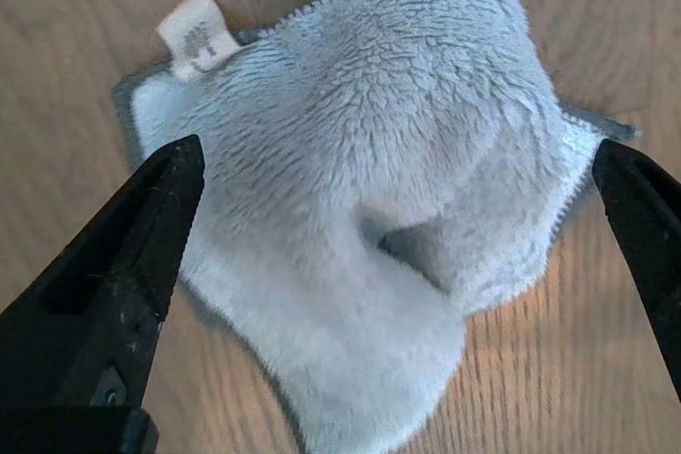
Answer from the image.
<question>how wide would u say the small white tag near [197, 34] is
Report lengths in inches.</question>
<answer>about 0.7 in</answer>
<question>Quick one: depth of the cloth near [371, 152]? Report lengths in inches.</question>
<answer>about 5.4 in</answer>
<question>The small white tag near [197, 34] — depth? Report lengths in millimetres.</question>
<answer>about 156 mm</answer>
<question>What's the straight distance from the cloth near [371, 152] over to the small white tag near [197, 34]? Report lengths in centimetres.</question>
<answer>about 6.5 cm</answer>
